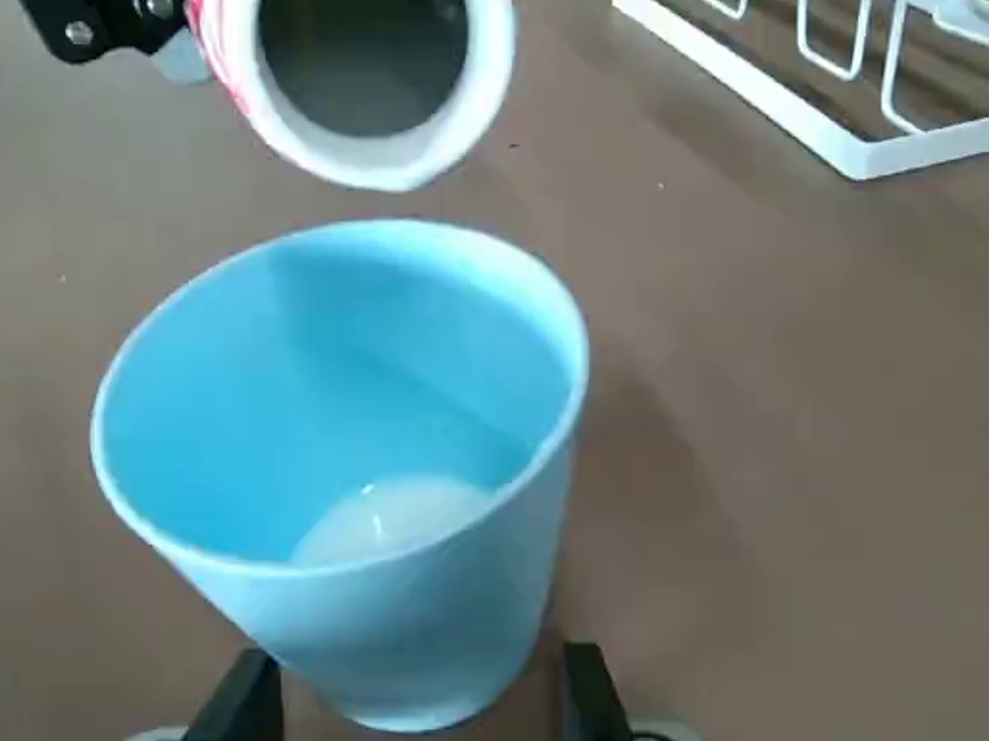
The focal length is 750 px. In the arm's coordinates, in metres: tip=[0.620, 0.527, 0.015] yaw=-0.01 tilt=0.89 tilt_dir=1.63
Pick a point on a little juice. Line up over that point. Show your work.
Little juice: pixel (397, 516)
Spot straight below the gripper: (434, 693)
Error right in the picture: about -0.006 m
Error up in the picture: about 0.032 m
Picture right, in the arm's axes = (cos(yaw), sin(yaw)) = (cos(-0.01), sin(-0.01)) = (1.000, -0.010)
Picture up, in the arm's axes = (-sin(yaw), cos(yaw)) = (0.010, 1.000)
Move = error right * picture right + error up * picture up = -0.006 * (1.000, -0.010) + 0.032 * (0.010, 1.000) = (-0.006, 0.032) m
Target = tip + move = (0.620, 0.527) + (-0.006, 0.032) = (0.614, 0.559) m
Length of the move = sqrt((-0.006)^2 + 0.032^2) = 0.033 m
Lined up already (within 0.02 m)? 0.033 >= 0.02, so no
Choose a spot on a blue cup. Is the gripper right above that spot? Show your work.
Blue cup: pixel (351, 443)
Spot straight below the gripper: (434, 693)
Error right in the picture: about -0.014 m
Error up in the picture: about 0.040 m
Picture right, in the arm's axes = (cos(yaw), sin(yaw)) = (cos(-0.01), sin(-0.01)) = (1.000, -0.010)
Picture up, in the arm's axes = (-sin(yaw), cos(yaw)) = (0.010, 1.000)
Move = error right * picture right + error up * picture up = -0.014 * (1.000, -0.010) + 0.040 * (0.010, 1.000) = (-0.014, 0.040) m
Target = tip + move = (0.620, 0.527) + (-0.014, 0.040) = (0.606, 0.567) m
Length of the move = sqrt((-0.014)^2 + 0.040^2) = 0.042 m
Lined up (within 0.02 m)? 0.042 >= 0.02, so no
